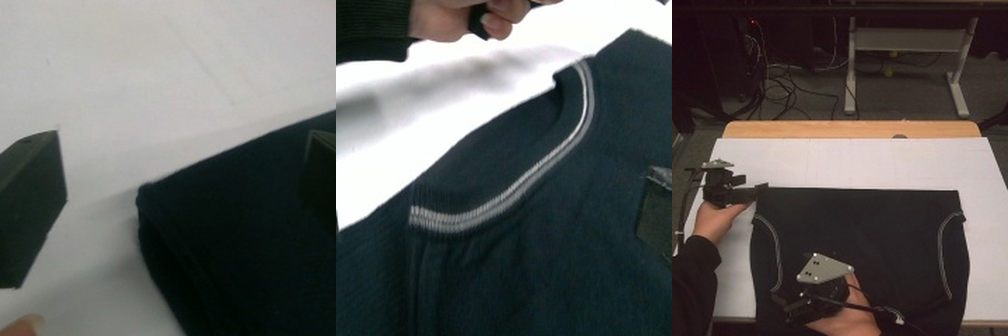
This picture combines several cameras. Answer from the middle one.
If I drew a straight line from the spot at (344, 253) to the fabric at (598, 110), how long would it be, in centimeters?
Close to 19.4 cm.
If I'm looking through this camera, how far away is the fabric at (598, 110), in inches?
Maybe 9.3 in.
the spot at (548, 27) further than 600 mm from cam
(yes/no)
no
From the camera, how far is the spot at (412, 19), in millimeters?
The camera is 204 mm from the spot at (412, 19).
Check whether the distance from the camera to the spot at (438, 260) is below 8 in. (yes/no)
yes
